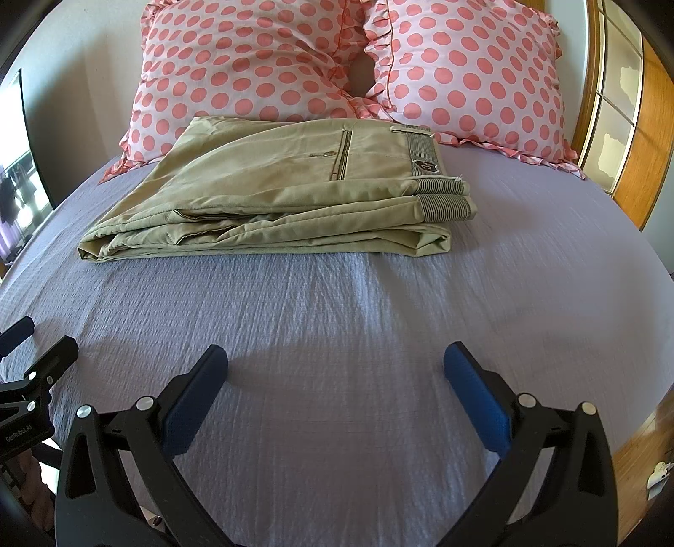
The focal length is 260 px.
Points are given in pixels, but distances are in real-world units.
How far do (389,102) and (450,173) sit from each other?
202 mm

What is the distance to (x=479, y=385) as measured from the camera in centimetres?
7.5

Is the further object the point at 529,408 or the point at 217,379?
the point at 217,379

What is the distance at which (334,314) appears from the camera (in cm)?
13.2

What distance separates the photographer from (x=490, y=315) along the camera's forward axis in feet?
0.42

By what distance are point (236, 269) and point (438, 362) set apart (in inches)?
5.02

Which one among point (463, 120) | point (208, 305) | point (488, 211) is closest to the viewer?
point (208, 305)

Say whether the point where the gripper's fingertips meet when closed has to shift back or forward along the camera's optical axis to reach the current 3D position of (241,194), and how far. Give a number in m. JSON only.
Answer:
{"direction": "forward", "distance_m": 0.046}

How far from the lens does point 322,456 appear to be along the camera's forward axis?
0.08 metres

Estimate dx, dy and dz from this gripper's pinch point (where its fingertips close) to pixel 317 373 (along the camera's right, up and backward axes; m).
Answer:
(-0.009, -0.008, 0.019)

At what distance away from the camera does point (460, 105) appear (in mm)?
298

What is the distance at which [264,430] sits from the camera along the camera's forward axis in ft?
0.30

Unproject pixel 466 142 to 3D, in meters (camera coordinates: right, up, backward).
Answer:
(0.213, 0.215, -0.347)

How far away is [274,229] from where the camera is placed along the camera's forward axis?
142 millimetres

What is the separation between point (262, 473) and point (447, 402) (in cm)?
8.4

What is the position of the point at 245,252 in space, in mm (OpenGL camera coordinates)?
(-59, 14, -160)

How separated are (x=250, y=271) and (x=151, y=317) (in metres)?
0.07

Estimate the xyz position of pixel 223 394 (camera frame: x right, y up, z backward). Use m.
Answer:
(-0.052, -0.055, -0.101)

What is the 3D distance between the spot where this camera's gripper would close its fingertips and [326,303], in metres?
0.02

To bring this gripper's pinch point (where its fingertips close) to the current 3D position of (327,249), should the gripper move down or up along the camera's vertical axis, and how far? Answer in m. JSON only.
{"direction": "up", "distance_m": 0.051}

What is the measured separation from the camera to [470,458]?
0.08 metres

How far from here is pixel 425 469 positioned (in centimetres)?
7.8

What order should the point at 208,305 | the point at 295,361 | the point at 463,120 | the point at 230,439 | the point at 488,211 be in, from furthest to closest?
the point at 463,120, the point at 488,211, the point at 208,305, the point at 295,361, the point at 230,439

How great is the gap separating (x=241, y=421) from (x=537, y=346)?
0.16 meters

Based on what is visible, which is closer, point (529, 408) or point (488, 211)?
point (529, 408)

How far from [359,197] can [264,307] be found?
0.269 feet

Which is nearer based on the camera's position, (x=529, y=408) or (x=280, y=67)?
(x=529, y=408)
